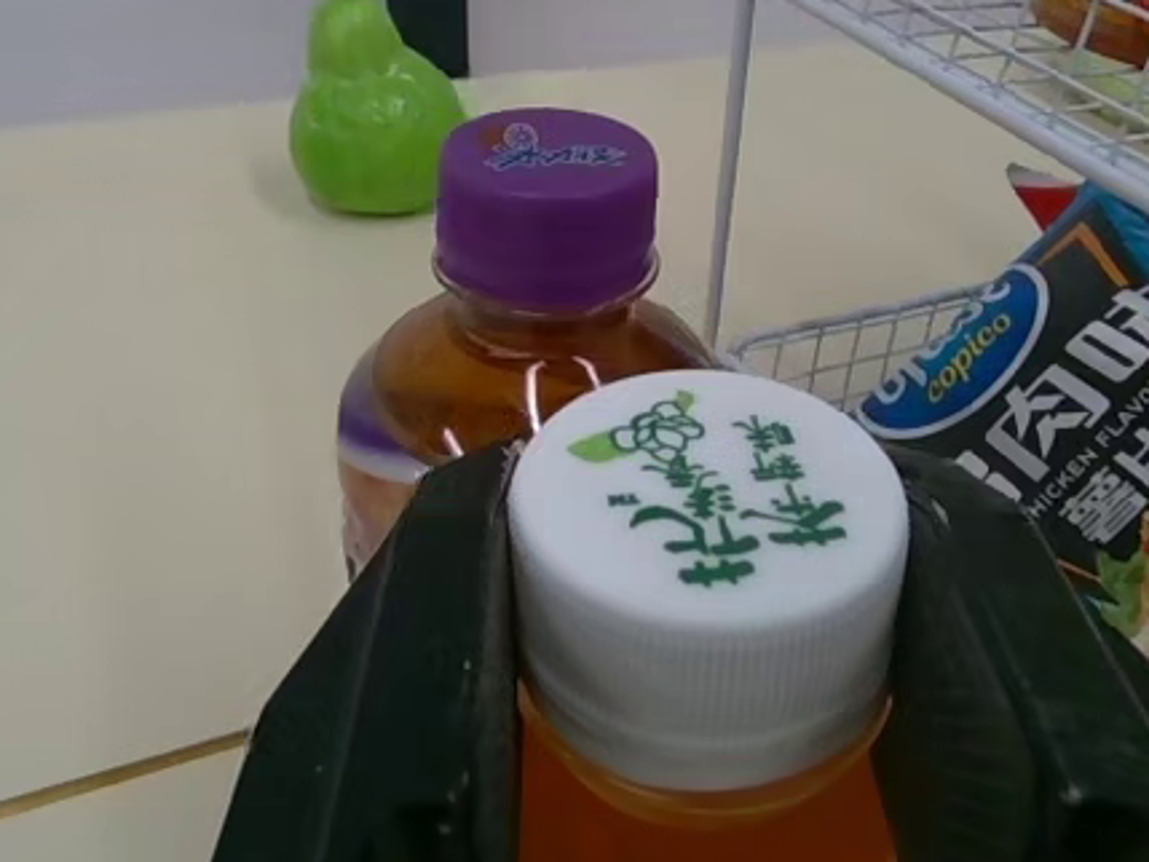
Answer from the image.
- Is the white cap at x=711, y=544 more than 4 cm in width?
- No.
- Tell me the distance from the camera to the green pear toy at x=365, y=103. Answer in a sentence.
- The range from the camera to the green pear toy at x=365, y=103 is 42.1 cm.
